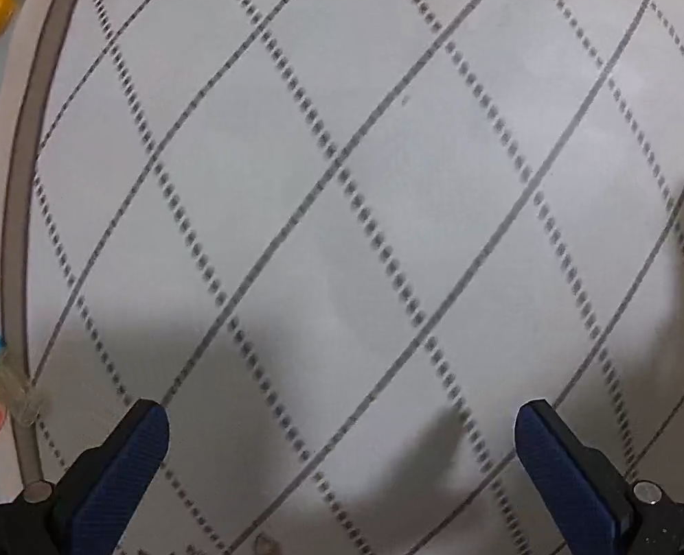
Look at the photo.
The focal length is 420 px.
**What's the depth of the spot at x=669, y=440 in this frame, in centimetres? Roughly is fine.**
14 cm.

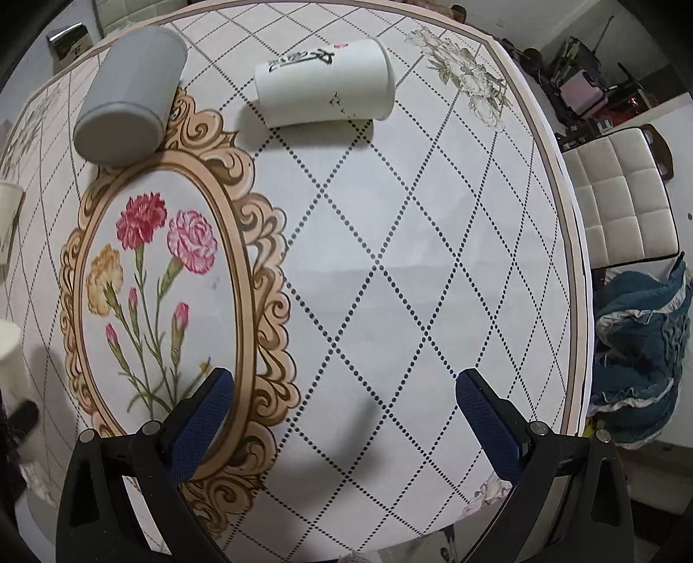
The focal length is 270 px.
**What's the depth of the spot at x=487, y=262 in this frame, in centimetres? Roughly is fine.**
20 cm.

